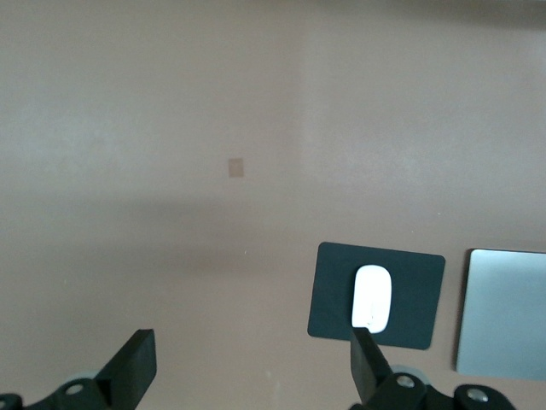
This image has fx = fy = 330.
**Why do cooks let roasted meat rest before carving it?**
Resting helps the meat keep more of its juices when it is cut.

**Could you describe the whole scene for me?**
A pale beige surface fills the view, mostly bare apart from a small tan square mark. Toward the lower right, a white mouse sits on a dark mouse pad, with a flat silver-grey object with rounded corners beside it. Two black gripper fingers reach in from the bottom edge.

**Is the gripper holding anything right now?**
No, its fingers are apart with nothing held between them.

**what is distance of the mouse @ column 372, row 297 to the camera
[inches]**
20.9in

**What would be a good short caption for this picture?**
Open gripper above a sparse desktop

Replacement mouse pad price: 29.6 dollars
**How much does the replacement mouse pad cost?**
29.6 dollars

